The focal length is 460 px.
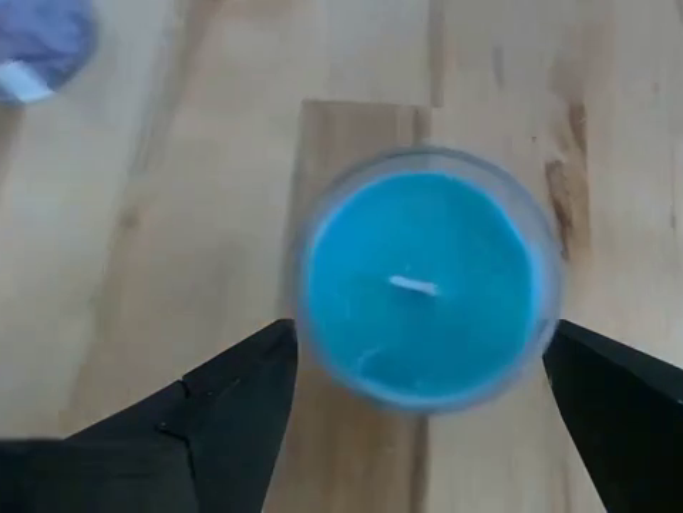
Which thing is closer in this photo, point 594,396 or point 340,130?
point 594,396

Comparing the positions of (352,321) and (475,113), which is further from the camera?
(475,113)

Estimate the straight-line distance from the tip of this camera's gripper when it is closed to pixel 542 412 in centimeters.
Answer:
4.0

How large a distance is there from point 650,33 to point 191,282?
16.6 centimetres

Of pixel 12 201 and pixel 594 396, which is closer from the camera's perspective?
pixel 594 396

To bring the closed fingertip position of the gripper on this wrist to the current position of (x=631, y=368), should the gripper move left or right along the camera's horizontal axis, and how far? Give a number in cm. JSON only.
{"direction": "right", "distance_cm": 2.7}

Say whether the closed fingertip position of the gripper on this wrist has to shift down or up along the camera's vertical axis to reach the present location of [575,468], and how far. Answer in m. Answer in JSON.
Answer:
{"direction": "down", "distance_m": 0.036}

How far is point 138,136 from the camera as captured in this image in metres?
0.151

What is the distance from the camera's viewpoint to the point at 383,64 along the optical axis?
14.9 cm

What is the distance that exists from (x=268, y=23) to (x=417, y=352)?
0.125 m

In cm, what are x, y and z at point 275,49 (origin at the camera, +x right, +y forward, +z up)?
(-2.1, 15.5, 6.9)

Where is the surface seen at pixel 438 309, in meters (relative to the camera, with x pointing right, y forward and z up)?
(0.020, 0.091, -0.011)

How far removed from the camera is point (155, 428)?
0.061 meters

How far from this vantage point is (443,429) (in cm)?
11.9

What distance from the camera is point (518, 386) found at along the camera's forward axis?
0.390 feet

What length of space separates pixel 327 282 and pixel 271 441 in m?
0.032

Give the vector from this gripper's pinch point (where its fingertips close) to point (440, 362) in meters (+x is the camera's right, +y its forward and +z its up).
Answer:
(-0.002, -0.019, -0.002)

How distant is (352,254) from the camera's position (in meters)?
0.096

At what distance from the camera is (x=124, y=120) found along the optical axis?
15.4 cm

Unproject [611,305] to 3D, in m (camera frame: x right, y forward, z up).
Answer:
(0.075, 0.122, -0.014)

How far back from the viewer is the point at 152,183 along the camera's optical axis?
147 millimetres

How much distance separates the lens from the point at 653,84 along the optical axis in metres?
0.137

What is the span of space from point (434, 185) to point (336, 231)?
23 millimetres

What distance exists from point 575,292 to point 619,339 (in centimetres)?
1.7

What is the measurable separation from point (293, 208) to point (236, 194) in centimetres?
1.8
